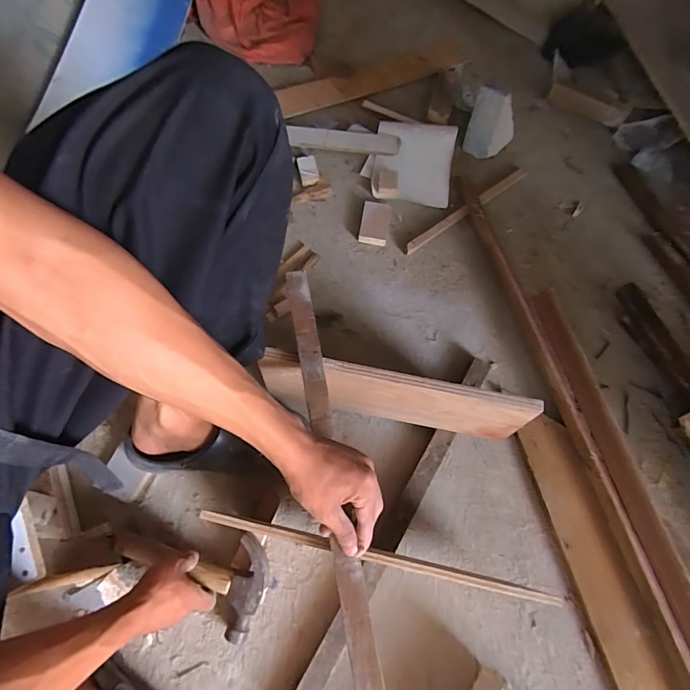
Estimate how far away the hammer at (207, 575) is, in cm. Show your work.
Opposite edges: (116, 534), (245, 637)
True size parallel to the image plane ≈ 22.5 cm
Apparent size = √((245 − 116)² + (637 − 534)²) = 165 px
Focal length ≈ 410 px
Depth = focal length × true size / apparent size = 410 × 22.5 / 165 = 55.9 cm
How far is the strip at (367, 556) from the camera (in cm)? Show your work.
Opposite edges: (200, 512), (562, 602)
True size parallel to the image plane ≈ 41.1 cm
Apparent size = √((562 − 200)² + (602 − 512)²) = 373 px
Depth = focal length × true size / apparent size = 410 × 41.1 / 373 = 45.2 cm
